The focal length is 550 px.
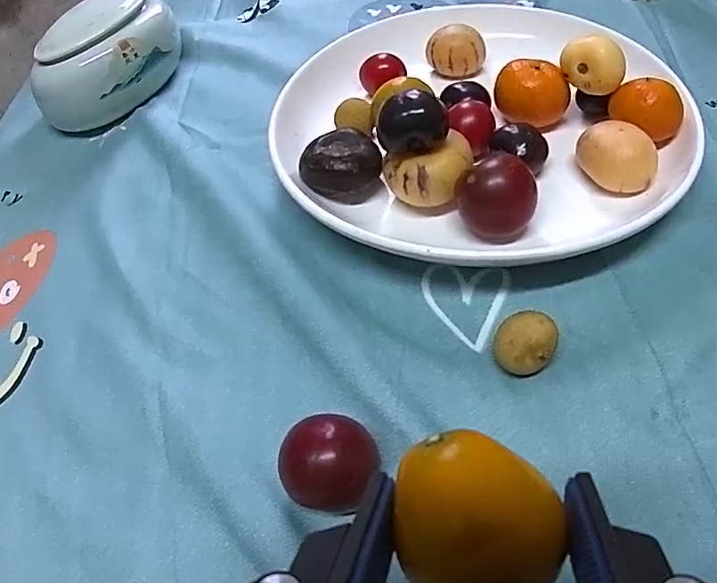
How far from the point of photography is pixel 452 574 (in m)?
0.098

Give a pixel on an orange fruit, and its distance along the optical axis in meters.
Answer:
(479,526), 0.095 meters

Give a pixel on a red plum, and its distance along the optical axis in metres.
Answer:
(328,461), 0.189 metres

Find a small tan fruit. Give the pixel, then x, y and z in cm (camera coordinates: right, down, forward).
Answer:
(525, 340), at (6.8, 2.0, 21.5)

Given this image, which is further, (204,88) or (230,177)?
(204,88)

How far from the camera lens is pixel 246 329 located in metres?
0.262

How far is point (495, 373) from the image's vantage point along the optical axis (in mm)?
230

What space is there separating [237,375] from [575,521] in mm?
181

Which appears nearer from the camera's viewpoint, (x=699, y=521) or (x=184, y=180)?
(x=699, y=521)

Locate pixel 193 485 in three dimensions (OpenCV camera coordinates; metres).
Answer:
(-0.074, 0.080, 0.219)

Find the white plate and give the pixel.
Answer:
(595, 218)

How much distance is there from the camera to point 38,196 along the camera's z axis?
363 mm

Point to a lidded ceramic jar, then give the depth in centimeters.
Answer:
(105, 58), 36.2 centimeters

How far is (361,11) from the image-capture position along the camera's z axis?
1.469ft

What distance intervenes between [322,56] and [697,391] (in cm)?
30.8

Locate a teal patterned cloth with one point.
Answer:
[702,352]

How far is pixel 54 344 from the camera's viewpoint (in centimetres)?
27.8

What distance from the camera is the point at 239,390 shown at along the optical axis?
24.3 centimetres

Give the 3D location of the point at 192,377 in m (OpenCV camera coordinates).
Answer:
(-0.080, 0.039, 0.251)

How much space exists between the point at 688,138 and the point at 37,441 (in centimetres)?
39.0

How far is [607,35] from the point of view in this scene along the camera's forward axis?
0.329m

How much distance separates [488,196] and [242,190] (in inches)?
5.84

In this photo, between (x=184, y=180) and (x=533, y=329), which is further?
(x=184, y=180)
